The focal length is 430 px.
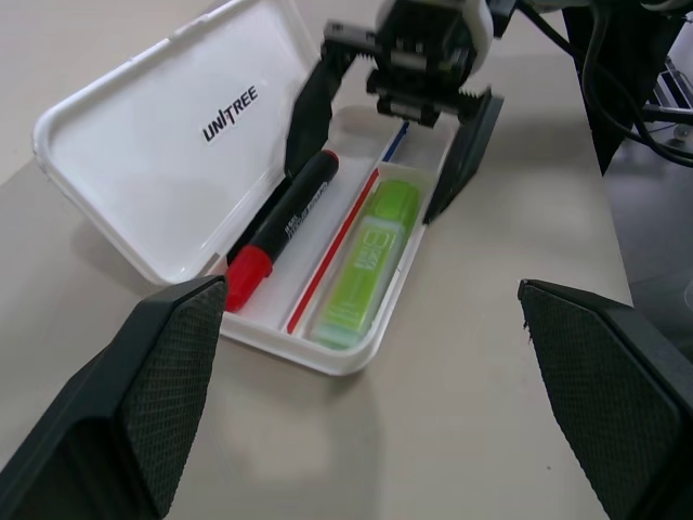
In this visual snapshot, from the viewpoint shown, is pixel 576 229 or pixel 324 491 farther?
pixel 576 229

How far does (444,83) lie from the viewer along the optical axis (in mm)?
215

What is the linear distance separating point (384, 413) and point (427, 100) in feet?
0.505

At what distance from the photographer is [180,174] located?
0.666 ft

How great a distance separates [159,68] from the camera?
0.199 m

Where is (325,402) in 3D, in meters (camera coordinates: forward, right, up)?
(0.178, -0.009, -0.059)

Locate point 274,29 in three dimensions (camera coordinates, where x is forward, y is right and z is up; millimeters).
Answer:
(271, -46, 148)

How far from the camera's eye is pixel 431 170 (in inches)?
11.03

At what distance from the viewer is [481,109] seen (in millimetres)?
209

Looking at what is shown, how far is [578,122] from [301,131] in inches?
8.54

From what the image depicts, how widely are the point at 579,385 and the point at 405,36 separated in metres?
0.174

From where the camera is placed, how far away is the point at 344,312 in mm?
195

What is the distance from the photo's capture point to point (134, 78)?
18.6cm

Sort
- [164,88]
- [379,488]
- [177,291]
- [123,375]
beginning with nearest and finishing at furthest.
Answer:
[123,375], [177,291], [379,488], [164,88]

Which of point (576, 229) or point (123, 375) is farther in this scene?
point (576, 229)

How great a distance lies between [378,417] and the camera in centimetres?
17.1

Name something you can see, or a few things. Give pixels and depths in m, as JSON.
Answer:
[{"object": "red marker", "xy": [283, 229], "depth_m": 0.227}, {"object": "open pencil case", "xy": [164, 161], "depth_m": 0.196}]
